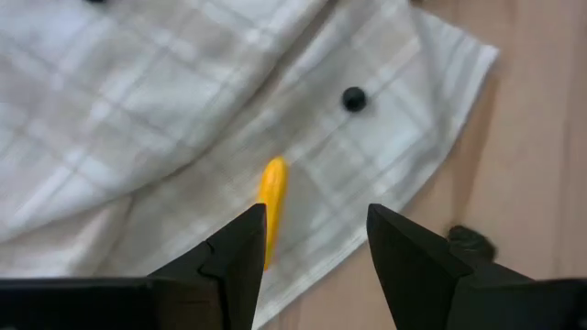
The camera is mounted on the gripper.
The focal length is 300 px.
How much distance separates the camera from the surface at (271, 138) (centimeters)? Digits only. 18
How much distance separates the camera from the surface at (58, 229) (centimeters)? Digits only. 15
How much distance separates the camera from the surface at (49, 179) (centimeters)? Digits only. 15
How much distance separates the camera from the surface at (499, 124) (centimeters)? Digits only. 20
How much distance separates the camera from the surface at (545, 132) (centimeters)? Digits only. 20
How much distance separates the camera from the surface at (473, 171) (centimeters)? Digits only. 20
